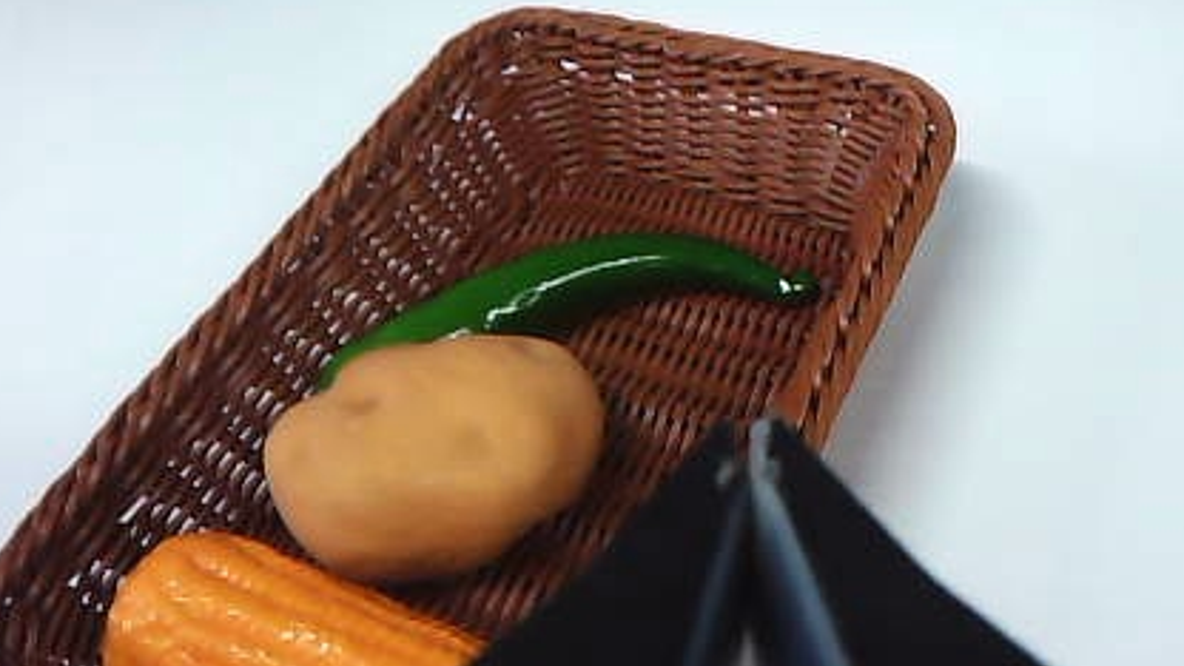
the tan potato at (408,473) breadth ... 7 centimetres.
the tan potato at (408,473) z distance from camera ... 35 centimetres.
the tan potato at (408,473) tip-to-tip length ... 9 centimetres.
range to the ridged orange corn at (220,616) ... 33 centimetres.
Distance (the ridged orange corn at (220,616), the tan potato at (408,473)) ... 6 centimetres.
